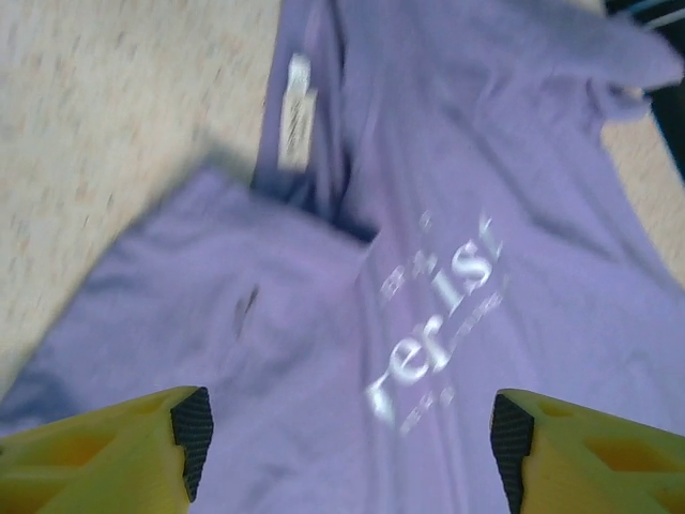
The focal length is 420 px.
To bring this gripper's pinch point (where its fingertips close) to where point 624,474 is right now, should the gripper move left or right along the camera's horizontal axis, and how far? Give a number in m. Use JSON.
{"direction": "right", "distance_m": 0.038}

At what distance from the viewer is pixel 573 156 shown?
337mm

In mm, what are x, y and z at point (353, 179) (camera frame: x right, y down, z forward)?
(7, -47, 254)

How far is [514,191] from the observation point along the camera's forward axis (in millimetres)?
312

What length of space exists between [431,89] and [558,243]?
0.169 metres

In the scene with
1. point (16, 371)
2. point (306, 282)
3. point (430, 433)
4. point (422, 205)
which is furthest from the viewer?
point (430, 433)

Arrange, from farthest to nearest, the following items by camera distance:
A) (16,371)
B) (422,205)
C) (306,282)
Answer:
(422,205), (306,282), (16,371)

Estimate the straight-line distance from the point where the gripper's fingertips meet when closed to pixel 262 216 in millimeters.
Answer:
157

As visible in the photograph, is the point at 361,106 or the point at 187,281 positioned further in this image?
the point at 361,106

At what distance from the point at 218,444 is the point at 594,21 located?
1.351 feet

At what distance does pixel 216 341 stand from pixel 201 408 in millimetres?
147

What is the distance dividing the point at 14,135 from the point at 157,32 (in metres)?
0.080

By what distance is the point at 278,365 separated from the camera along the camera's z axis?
9.75 inches

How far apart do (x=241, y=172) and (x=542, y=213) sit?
237mm

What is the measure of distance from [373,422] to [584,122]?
0.952 feet

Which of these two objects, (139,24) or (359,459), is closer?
(139,24)

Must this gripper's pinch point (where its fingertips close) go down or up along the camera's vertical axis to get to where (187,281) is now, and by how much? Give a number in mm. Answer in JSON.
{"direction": "up", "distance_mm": 21}

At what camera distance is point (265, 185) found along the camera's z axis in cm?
23.2

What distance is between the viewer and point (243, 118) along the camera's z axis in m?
0.222

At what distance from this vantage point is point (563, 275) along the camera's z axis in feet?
1.145

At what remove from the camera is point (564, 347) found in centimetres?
36.1

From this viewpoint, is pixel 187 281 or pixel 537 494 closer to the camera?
pixel 537 494

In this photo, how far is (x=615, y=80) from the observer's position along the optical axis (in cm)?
34.7

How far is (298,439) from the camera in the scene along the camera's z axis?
25.9 cm

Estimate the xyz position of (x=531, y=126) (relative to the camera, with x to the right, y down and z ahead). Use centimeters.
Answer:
(14.3, -9.8, 31.3)

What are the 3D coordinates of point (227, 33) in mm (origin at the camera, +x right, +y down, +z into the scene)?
(-59, -115, 214)

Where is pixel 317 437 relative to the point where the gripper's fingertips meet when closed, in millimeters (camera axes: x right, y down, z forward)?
(-17, 81, 171)
